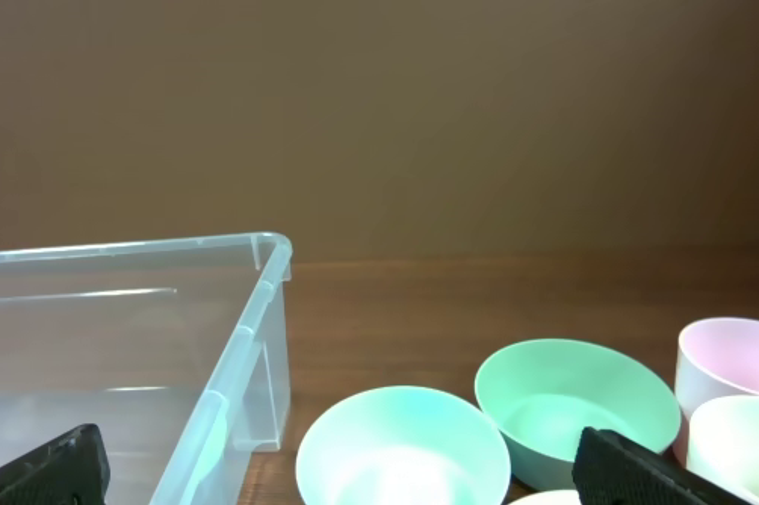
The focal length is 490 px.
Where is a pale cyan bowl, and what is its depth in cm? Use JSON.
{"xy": [404, 458], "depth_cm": 32.6}
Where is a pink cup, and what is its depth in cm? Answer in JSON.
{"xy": [743, 356], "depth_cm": 30.4}
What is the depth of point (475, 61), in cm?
52.5
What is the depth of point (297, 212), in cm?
61.8
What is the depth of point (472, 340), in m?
0.451
